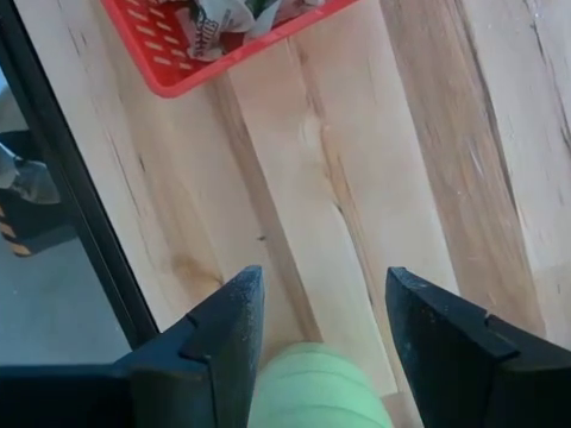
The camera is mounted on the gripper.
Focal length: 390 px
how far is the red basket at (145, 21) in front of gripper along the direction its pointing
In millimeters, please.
93 millimeters

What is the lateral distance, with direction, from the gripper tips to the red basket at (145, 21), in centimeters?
Left 7.6 centimeters

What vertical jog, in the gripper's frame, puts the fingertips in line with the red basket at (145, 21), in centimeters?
Up 7.6 centimeters

